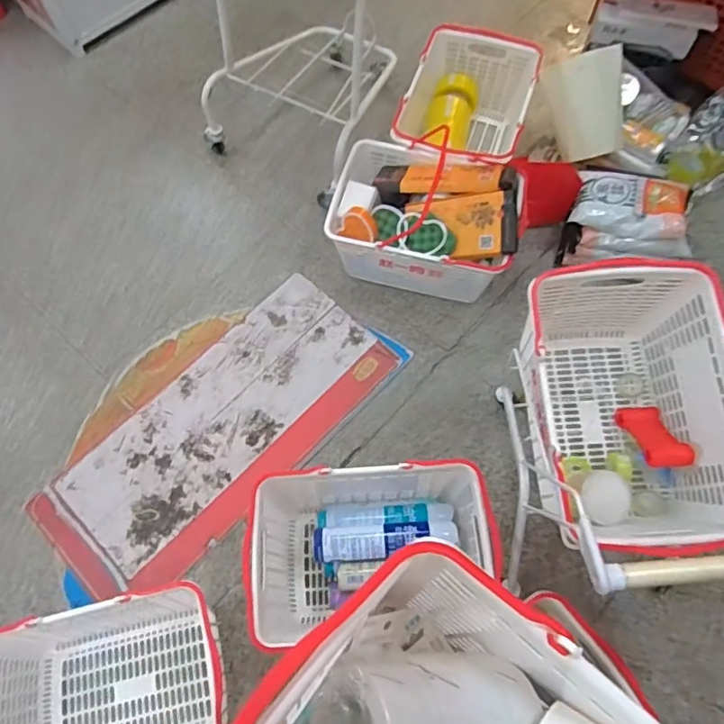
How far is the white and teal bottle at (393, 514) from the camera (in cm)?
118.3
